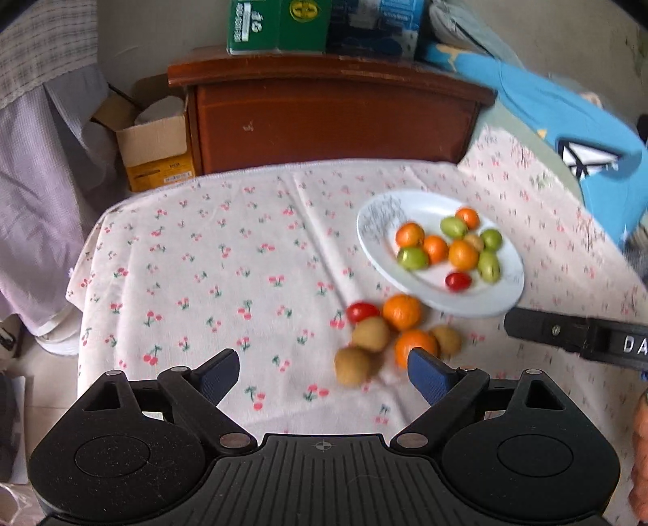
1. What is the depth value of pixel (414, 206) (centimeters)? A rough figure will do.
37 centimeters
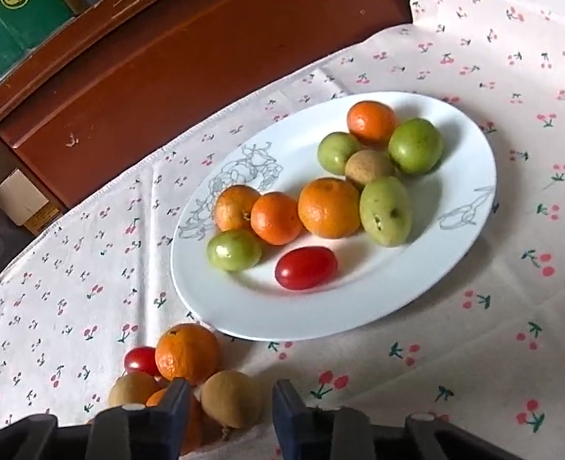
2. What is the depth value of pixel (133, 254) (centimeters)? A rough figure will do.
33 centimeters
